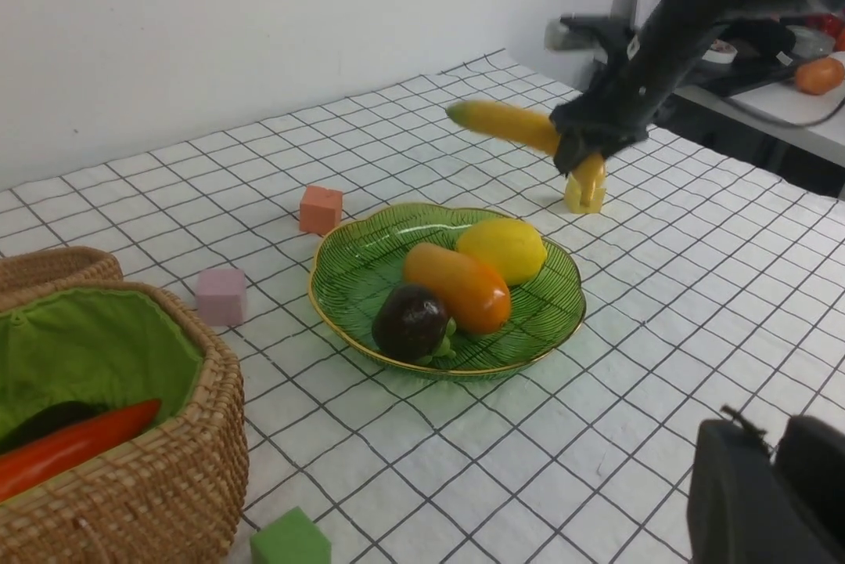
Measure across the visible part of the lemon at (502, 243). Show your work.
True size ≈ 7.7 cm
Opposite edges: (475, 225), (540, 269)
Apparent size = √((540 − 475)² + (269 − 225)²) = 78 px
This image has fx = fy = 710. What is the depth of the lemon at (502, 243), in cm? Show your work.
Depth = focal length × true size ÷ apparent size = 710 × 7.7 ÷ 78 = 70.1 cm
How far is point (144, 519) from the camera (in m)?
0.368
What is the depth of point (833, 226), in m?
0.938
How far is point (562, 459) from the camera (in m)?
0.555
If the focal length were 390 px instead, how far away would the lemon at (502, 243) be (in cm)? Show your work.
Depth = focal length × true size ÷ apparent size = 390 × 7.7 ÷ 78 = 38.5 cm
